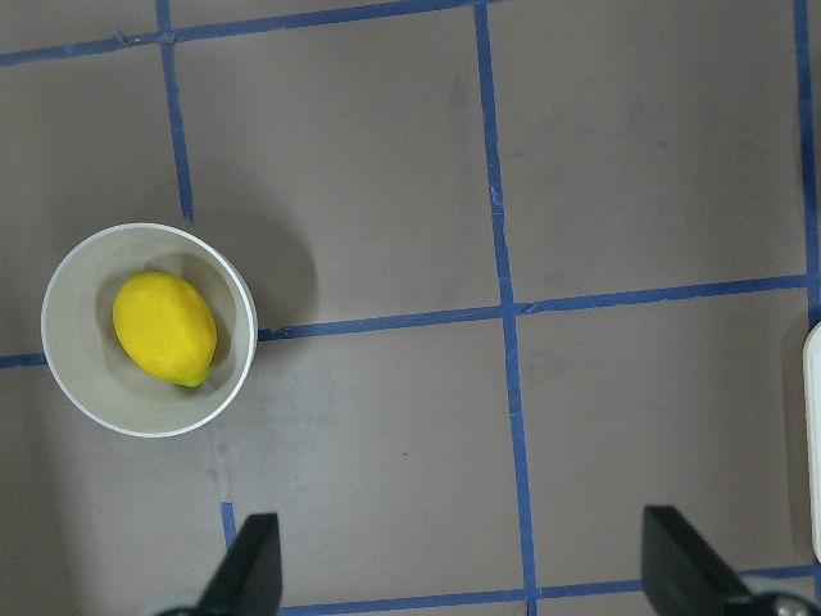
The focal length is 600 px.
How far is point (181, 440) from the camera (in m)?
0.49
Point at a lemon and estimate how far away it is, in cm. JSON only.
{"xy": [164, 327], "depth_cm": 42.9}
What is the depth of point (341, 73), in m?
0.45
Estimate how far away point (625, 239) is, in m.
0.46
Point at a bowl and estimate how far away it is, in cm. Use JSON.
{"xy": [77, 377], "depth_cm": 43.1}
